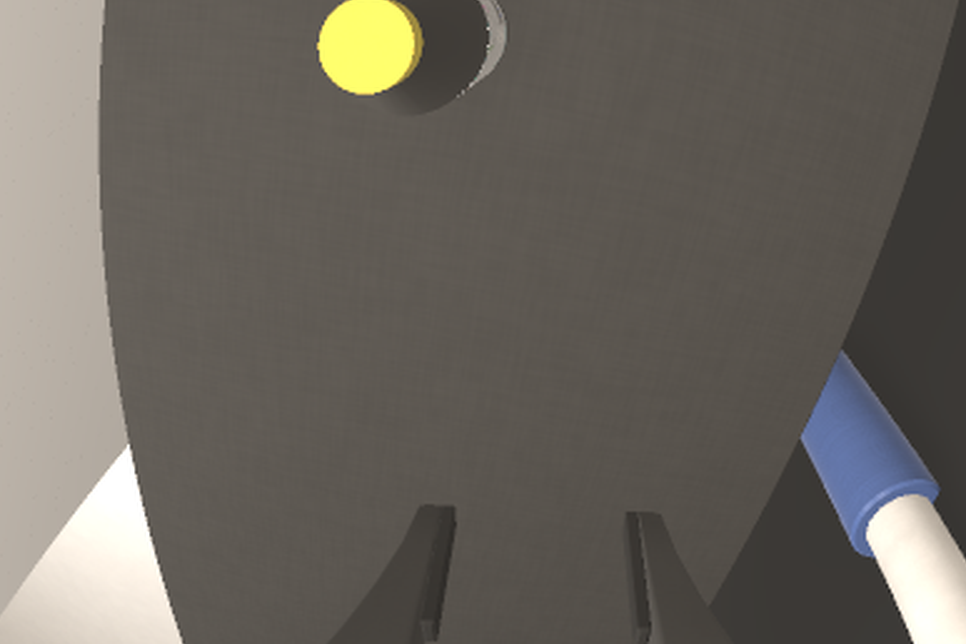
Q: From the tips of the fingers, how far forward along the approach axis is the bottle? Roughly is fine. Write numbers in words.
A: Four inches
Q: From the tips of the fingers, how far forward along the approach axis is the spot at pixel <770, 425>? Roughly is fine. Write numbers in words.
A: Eleven inches
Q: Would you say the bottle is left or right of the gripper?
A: Left
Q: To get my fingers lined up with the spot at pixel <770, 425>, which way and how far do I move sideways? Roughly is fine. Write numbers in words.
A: Right by six inches
